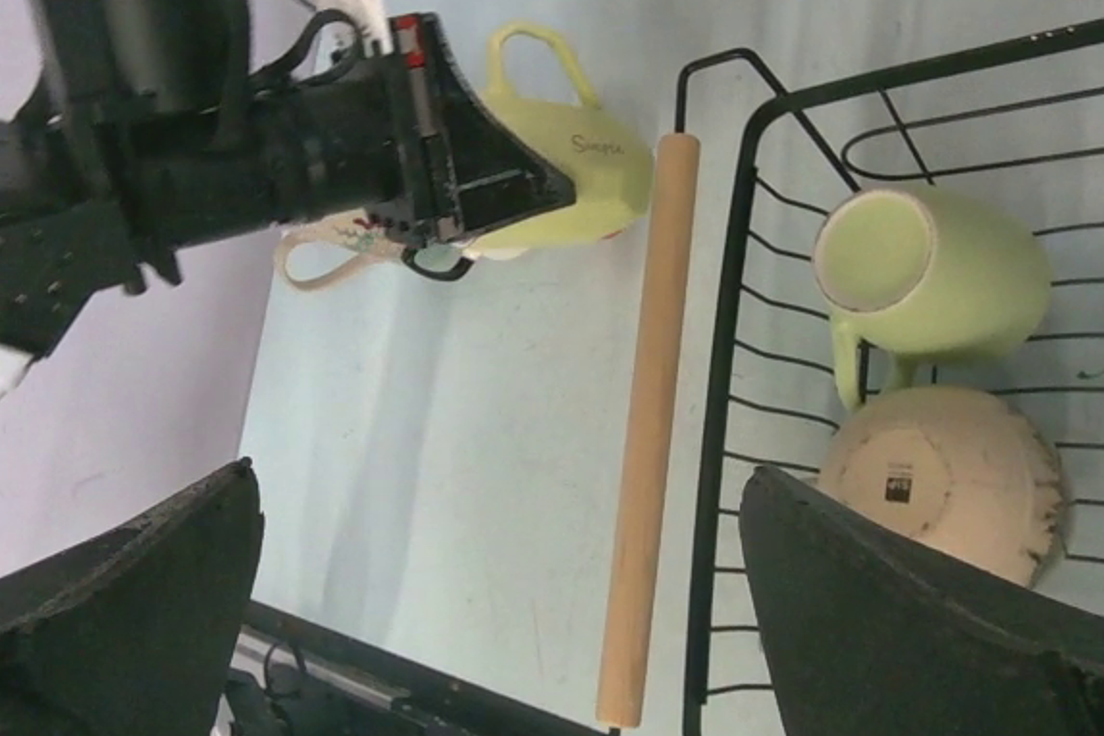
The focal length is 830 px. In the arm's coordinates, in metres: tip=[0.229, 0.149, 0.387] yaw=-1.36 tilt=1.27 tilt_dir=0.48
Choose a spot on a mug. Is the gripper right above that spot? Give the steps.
Mug: at (929, 262)
Spot straight below the gripper: (971, 571)
Gap right in the picture ≈ 0.028 m (as if seen from straight overhead; perspective puts the point's pixel left of the landing spot)
Gap up in the picture ≈ 0.119 m
Picture right, in the arm's axes = (cos(yaw), sin(yaw)) = (cos(-1.36), sin(-1.36)) = (0.209, -0.978)
Picture up, in the arm's axes = (-sin(yaw), cos(yaw)) = (0.978, 0.209)
Move = gap right × picture right + gap up × picture up = 0.028 × (0.209, -0.978) + 0.119 × (0.978, 0.209) = (0.122, -0.003) m
New position = tip + move = (0.229, 0.149) + (0.122, -0.003) = (0.351, 0.146) m
Length of the move = √(0.122² + (-0.003)²) = 0.122 m
Lined up (within 0.02 m)? 0.122 ≥ 0.02, so no
